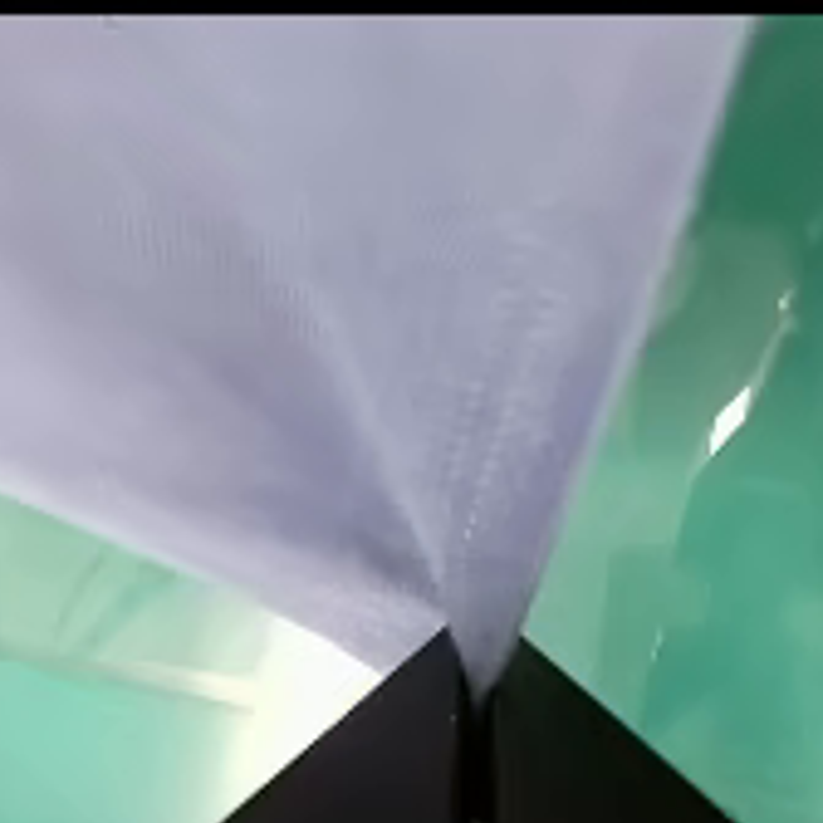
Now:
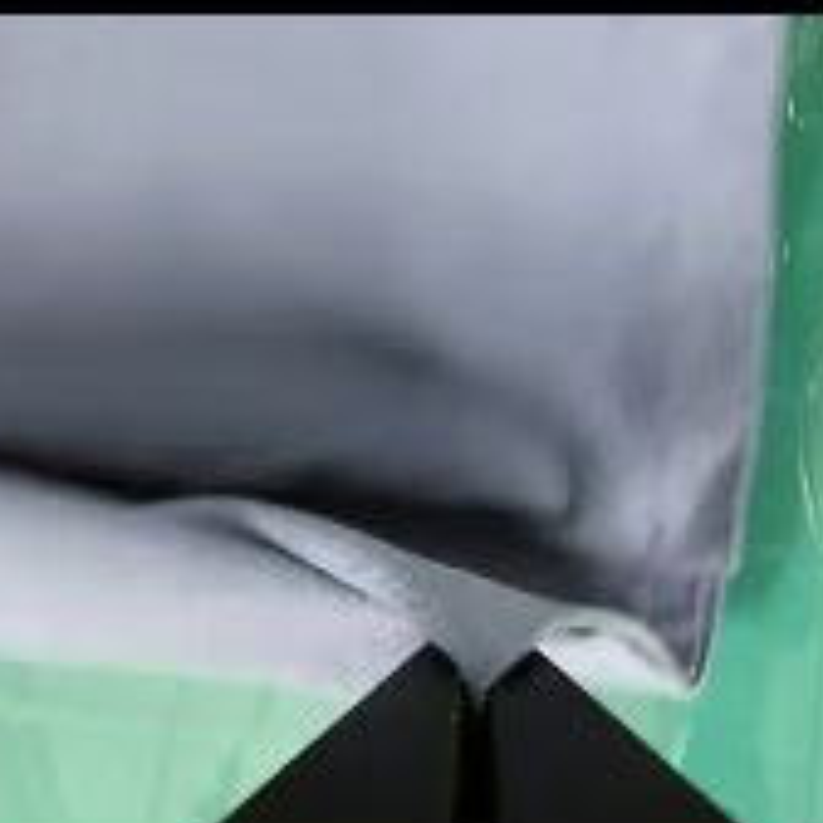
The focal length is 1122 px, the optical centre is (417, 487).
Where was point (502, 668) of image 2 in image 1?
on the gripper
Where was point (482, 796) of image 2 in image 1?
on the gripper
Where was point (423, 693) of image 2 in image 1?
on the gripper
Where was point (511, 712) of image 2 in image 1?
on the gripper
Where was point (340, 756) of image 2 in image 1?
on the gripper
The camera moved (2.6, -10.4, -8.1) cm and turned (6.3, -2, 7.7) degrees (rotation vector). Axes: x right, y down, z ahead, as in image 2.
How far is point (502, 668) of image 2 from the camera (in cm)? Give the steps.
Match in image 1: it moves with the camera, so can't triangulate
Estimated depth ≈ 14.6 cm
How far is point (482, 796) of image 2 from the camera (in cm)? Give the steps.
Match in image 1: it moves with the camera, so can't triangulate
Estimated depth ≈ 12.9 cm
